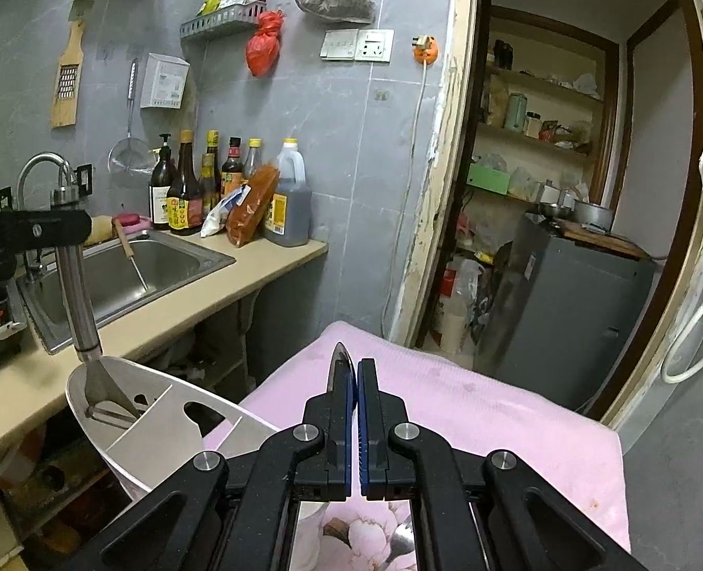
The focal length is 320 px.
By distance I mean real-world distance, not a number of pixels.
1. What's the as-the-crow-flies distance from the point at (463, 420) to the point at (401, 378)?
about 9.4 centimetres
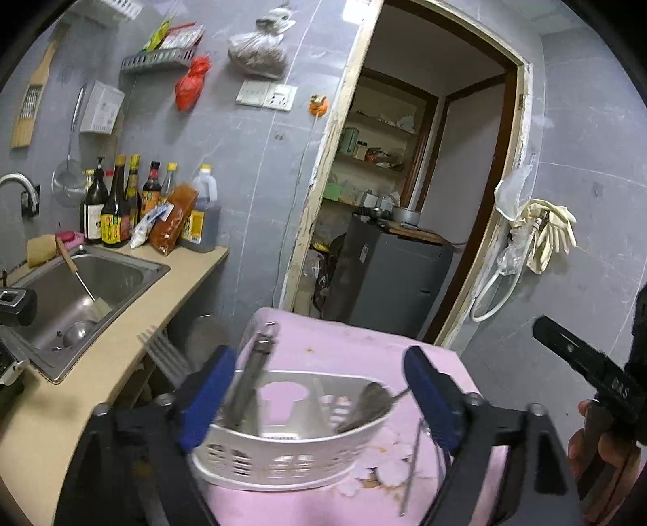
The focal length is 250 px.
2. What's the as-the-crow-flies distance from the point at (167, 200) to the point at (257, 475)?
about 72.0 centimetres
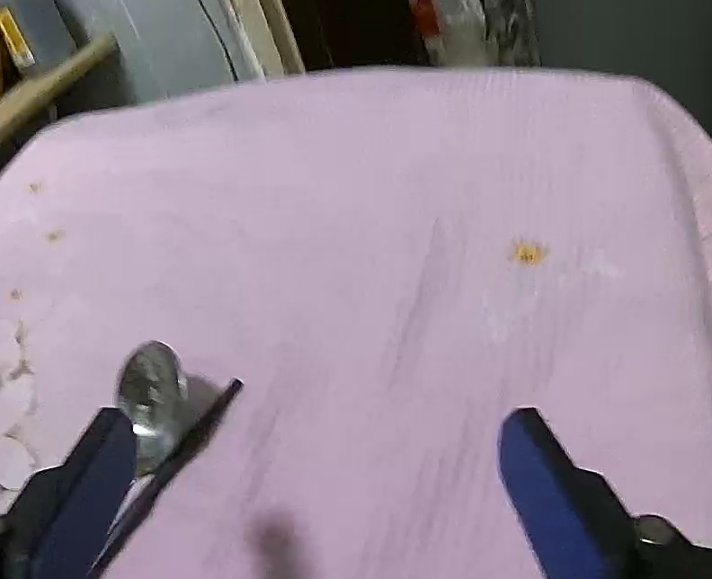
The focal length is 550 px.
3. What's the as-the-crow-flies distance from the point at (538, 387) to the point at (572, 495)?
about 8.3 centimetres
